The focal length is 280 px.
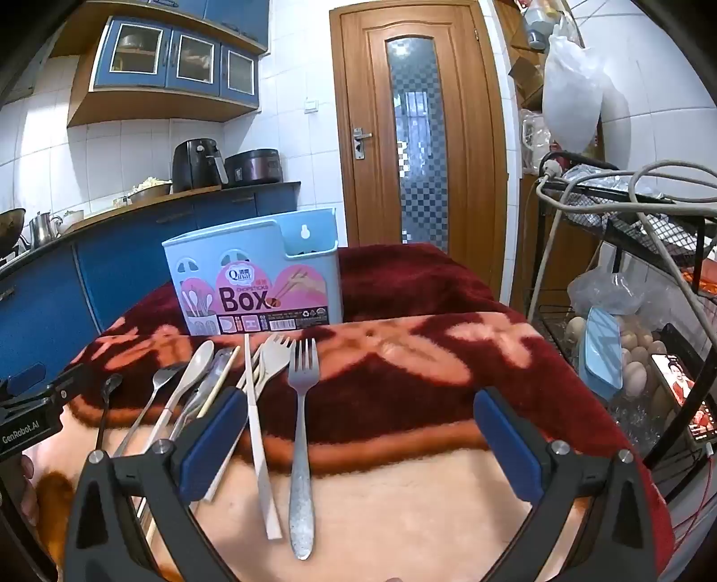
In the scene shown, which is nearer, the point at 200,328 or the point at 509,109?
the point at 200,328

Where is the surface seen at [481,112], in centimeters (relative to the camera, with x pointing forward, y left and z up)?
(100.8, -61.1, 99.3)

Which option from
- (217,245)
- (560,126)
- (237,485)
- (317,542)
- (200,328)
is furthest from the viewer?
(560,126)

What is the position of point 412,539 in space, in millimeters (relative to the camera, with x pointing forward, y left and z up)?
(86, -23, -98)

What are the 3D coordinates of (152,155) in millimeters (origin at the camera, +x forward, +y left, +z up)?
(913, 1035, 781)

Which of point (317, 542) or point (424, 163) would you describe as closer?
point (317, 542)

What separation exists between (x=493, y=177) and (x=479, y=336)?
1289mm

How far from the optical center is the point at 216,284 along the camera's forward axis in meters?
0.248

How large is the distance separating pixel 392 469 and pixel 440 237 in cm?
141.2

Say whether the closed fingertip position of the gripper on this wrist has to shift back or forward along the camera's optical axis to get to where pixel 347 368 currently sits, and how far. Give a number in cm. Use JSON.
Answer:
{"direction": "forward", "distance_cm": 7.5}

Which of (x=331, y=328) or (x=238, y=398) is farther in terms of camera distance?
(x=331, y=328)

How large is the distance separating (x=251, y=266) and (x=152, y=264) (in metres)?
0.666

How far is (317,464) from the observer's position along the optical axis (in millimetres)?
128

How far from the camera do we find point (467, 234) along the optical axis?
52.10 inches

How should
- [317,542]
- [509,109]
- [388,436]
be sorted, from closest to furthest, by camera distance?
[317,542]
[388,436]
[509,109]

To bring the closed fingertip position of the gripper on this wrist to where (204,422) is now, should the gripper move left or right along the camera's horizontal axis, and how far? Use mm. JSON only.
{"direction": "left", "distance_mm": 52}

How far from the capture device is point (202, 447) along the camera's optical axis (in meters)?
0.066

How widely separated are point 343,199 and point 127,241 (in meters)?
1.114

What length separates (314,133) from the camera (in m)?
1.278

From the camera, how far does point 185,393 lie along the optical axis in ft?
0.587

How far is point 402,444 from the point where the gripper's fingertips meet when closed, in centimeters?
4.4

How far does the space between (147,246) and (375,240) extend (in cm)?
113.6

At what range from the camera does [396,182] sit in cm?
130.9

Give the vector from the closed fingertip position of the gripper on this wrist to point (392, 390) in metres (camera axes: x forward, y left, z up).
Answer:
(0.048, -0.021, -0.017)

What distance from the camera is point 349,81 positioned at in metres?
1.091

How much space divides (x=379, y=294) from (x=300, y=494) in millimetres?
255

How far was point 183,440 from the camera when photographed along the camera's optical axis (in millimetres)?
65
